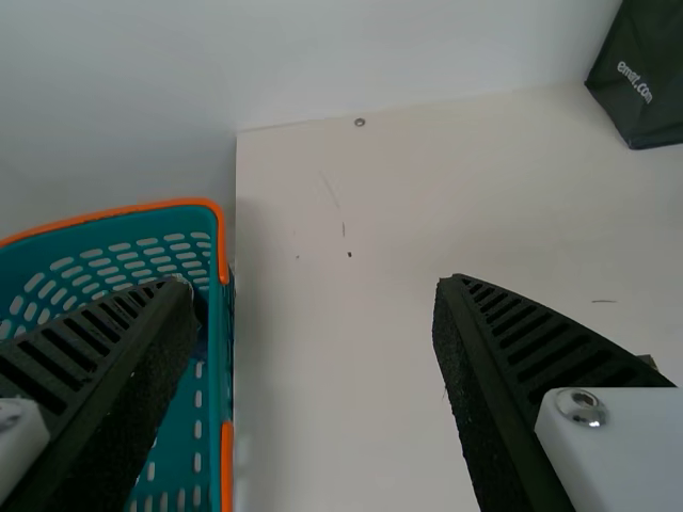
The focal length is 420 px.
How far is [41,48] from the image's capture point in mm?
454

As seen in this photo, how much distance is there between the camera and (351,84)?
0.536 m

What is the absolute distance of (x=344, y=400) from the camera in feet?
1.244

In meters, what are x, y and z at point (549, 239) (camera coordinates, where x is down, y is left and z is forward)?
(-0.011, -0.223, 0.445)

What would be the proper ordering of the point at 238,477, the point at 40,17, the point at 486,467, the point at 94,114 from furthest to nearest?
the point at 94,114
the point at 40,17
the point at 238,477
the point at 486,467

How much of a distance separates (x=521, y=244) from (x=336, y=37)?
0.314 m

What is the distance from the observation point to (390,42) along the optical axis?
0.493 metres

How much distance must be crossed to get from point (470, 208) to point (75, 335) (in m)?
0.442

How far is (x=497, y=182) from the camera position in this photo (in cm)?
49.0

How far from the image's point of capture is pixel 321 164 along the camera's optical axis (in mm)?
530

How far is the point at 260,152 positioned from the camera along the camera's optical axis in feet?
1.814

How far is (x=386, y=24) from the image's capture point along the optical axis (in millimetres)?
474

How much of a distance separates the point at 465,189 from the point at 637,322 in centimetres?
21.8

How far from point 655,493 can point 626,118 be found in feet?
1.865

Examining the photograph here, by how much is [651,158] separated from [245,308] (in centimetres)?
49.9

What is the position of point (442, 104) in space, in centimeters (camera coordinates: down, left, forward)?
(-19.9, -13.7, 56.7)

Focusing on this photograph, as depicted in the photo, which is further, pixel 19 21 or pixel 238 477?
pixel 19 21

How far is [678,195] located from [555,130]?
0.152 meters

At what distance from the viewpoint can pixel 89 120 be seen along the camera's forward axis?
53.6cm

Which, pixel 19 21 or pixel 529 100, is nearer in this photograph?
pixel 19 21

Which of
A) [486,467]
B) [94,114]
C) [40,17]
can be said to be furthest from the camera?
[94,114]

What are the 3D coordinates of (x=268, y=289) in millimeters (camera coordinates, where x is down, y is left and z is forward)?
(43, 78, 445)

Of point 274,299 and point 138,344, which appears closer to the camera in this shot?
point 138,344
